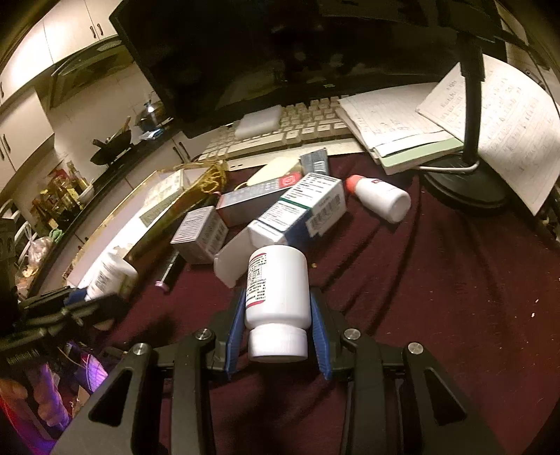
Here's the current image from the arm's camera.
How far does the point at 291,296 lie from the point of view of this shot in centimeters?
10.0 centimetres
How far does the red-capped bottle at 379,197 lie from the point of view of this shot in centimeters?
15.0 centimetres
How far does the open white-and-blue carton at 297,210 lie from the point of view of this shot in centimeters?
15.4 centimetres
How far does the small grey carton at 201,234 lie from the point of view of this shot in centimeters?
18.5 centimetres
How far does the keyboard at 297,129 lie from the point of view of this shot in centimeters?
29.7 centimetres
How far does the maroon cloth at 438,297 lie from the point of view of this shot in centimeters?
10.3 centimetres
